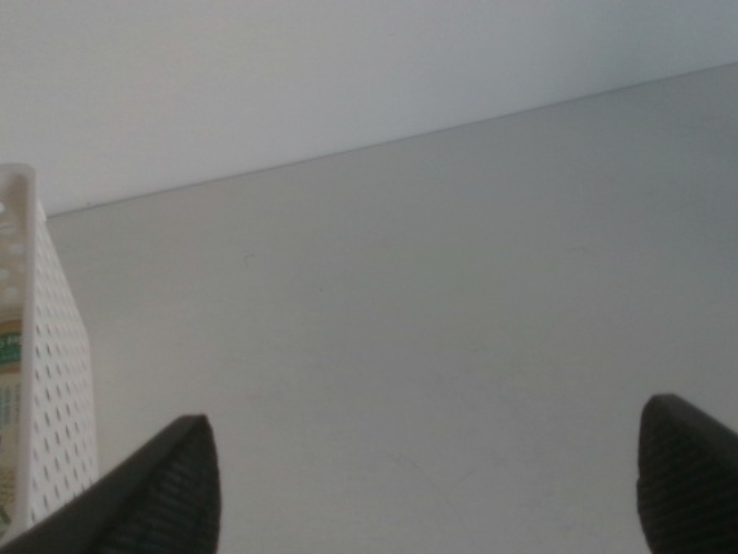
If a vertical line through the gripper splits the frame and I delete the piece lacking the dustbin at [54, 333], is it the right or left piece that gets deleted?
=> Right
Which way, right or left, should you tell someone standing in front of the camera and facing it to turn so the dustbin at [54, 333] is straight ahead?
=> Right
